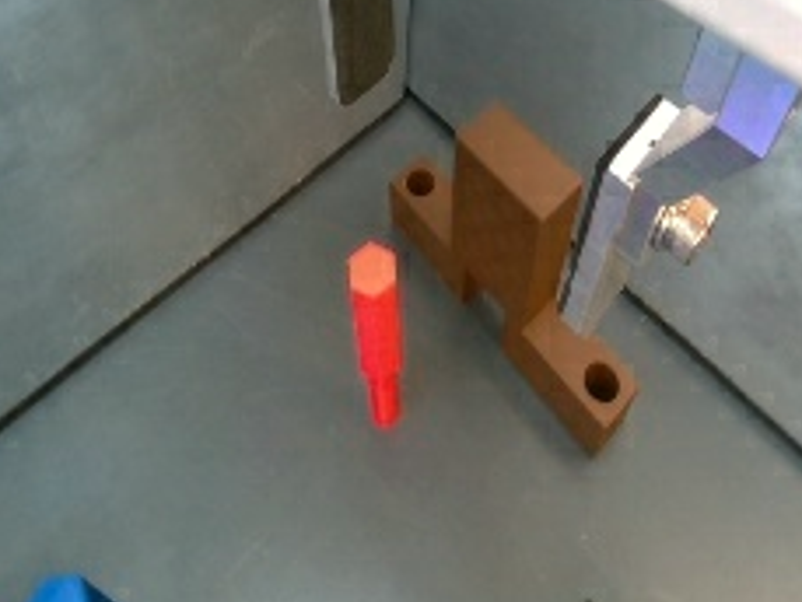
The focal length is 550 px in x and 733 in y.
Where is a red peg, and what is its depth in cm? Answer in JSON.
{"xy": [376, 341], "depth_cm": 25.4}
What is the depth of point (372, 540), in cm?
28.5
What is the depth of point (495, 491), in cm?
29.8
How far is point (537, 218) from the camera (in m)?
0.256
